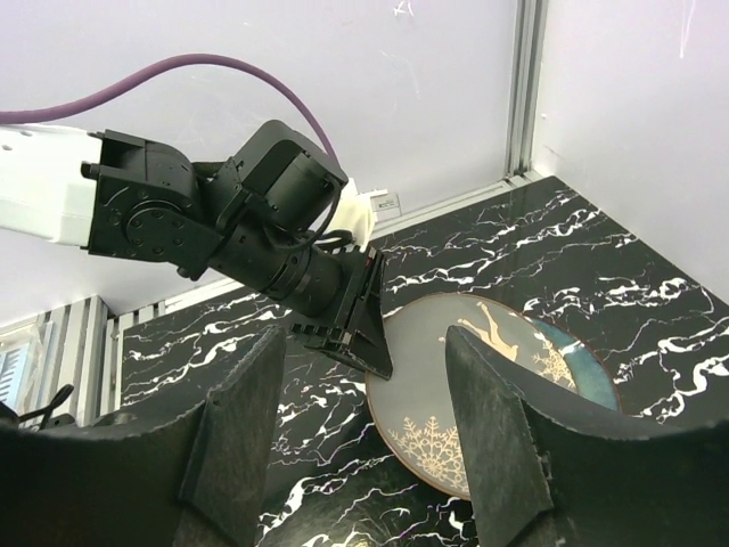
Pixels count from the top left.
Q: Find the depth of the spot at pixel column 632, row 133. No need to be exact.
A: 22 in
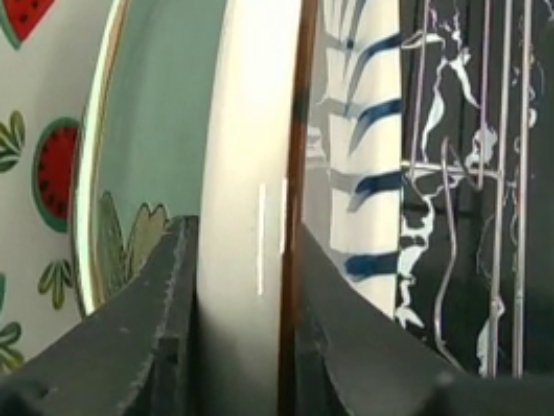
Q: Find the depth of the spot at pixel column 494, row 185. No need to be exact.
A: 16 in
